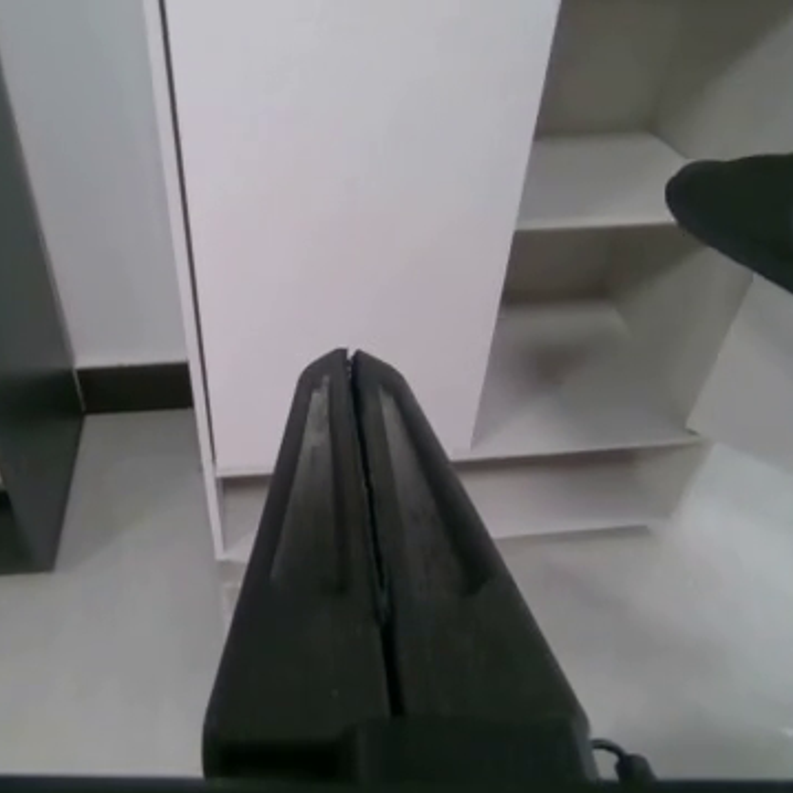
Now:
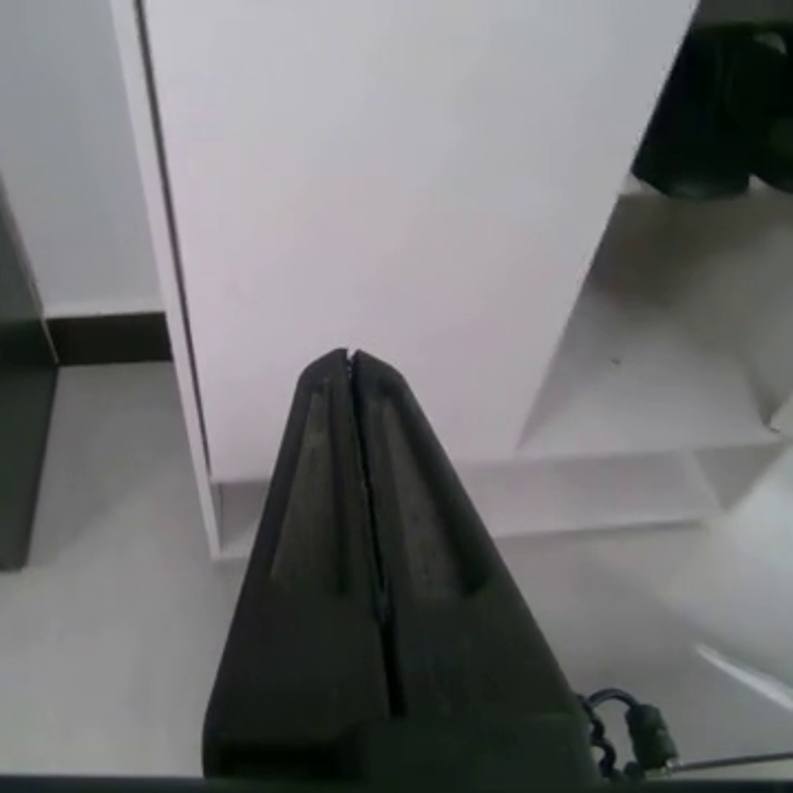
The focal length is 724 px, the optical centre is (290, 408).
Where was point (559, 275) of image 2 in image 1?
[486, 286]
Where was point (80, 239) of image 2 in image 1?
[109, 300]
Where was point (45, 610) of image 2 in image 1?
[69, 606]
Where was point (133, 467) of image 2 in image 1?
[148, 493]
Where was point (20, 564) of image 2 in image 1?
[50, 569]
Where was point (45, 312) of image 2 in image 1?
[76, 363]
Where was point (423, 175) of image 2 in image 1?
[373, 205]
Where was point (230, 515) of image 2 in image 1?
[232, 523]
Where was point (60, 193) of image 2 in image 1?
[95, 260]
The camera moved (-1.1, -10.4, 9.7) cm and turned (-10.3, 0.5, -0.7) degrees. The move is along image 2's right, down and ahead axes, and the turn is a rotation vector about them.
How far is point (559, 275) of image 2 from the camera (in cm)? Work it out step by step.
Match in image 1: (486, 286)
Lens distortion: small
Corrected for the turn = (486, 286) rotated by (10.3, -0.5, 0.7) degrees = (491, 149)
Shift in y = 149 − 275 = -126 px
Pixels from centre = 149 − 408 = -259 px
Depth = (focal length × move down − pixels from centre × move ahead) / shift = (724 × (-10.4) − (-259) × 9.7) / (-126) = (-7529.6 − (-2512.3)) / (-126) = -5017.3 / (-126) = 39.8 cm
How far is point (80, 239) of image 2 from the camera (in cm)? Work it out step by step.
Match in image 1: (109, 300)
Lens distortion: small
Corrected for the turn = (109, 300) rotated by (10.3, -0.5, 0.7) degrees = (96, 159)
Shift in y = 159 − 239 = -80 px
Pixels from centre = 159 − 408 = -249 px
Depth = (focal length × move down − pixels from centre × move ahead) / shift = (724 × (-10.4) − (-249) × 9.7) / (-80) = (-7529.6 − (-2415.3)) / (-80) = -5114.3 / (-80) = 63.9 cm
